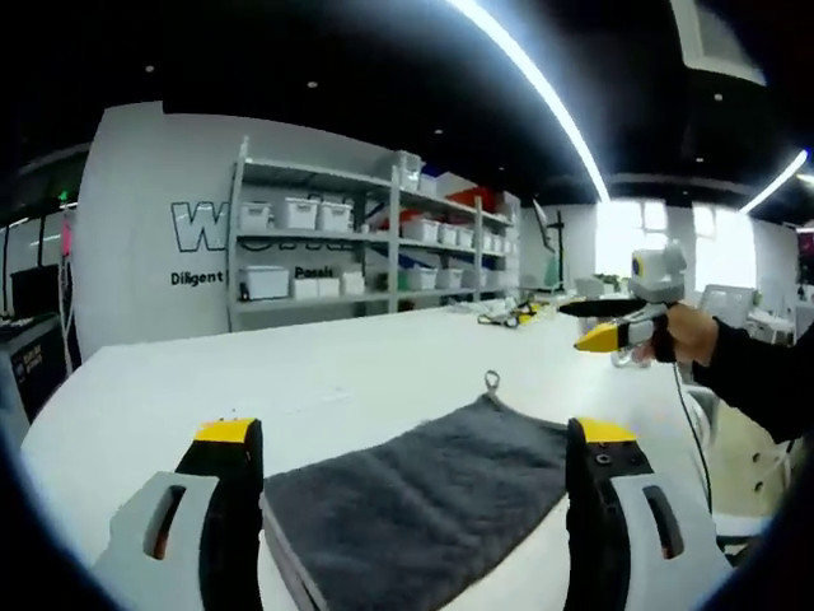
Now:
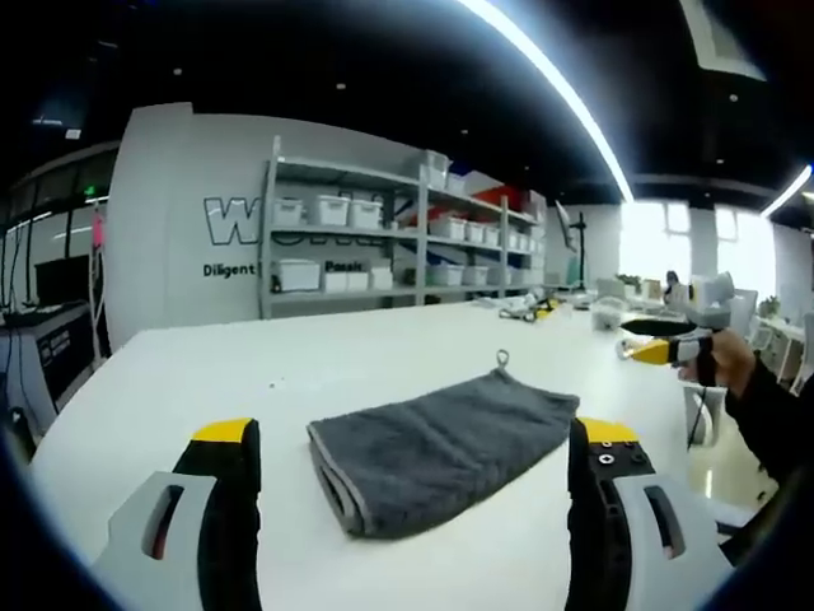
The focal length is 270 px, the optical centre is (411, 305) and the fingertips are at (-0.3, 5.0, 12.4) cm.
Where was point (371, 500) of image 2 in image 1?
[334, 600]
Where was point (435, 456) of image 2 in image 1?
[416, 527]
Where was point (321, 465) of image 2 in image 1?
[274, 541]
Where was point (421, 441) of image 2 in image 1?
[396, 505]
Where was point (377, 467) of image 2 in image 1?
[340, 549]
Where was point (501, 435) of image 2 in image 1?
[500, 491]
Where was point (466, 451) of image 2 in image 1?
[456, 517]
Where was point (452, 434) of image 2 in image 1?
[436, 493]
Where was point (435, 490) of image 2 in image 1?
[418, 579]
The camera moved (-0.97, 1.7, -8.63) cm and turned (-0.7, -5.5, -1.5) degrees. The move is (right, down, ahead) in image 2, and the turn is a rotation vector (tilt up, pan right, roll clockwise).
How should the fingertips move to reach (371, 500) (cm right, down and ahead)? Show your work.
Match in image 1: (334, 600)
Lens distortion: too large to triangulate
Depth ~ 17.2 cm
Right of the camera ~ -3.2 cm
Down from the camera ~ 15.5 cm
Offset = (right, down, depth) - fingertips = (-3.2, 15.5, 17.2) - (-0.3, 5.0, 12.4) = (-2.9, 10.5, 4.8) cm
Between the fingers? no
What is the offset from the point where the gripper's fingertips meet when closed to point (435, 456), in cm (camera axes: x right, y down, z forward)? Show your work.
Match in image 1: (416, 527)
Lens distortion: too large to triangulate
Depth ~ 23.8 cm
Right of the camera ~ 2.4 cm
Down from the camera ~ 15.0 cm
Offset = (right, down, depth) - fingertips = (2.4, 15.0, 23.8) - (-0.3, 5.0, 12.4) = (2.7, 10.0, 11.4) cm
Between the fingers? no
